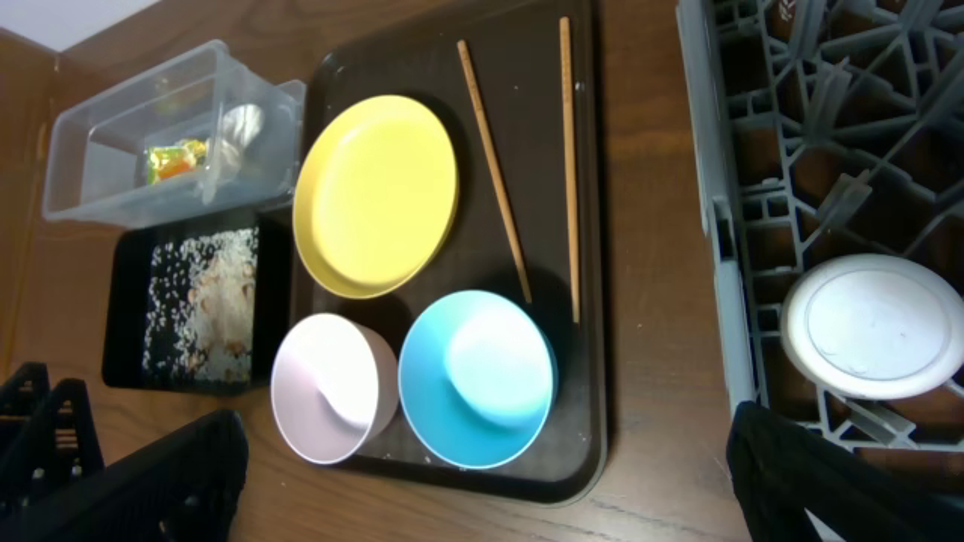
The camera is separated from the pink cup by 43.2 cm.
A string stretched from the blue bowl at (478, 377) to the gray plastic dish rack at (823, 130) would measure 27.2 cm.
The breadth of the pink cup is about 12.2 cm.
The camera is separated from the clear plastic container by 46.6 cm.
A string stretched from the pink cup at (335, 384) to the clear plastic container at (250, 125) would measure 25.9 cm.
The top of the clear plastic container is 9.8 cm above the table.
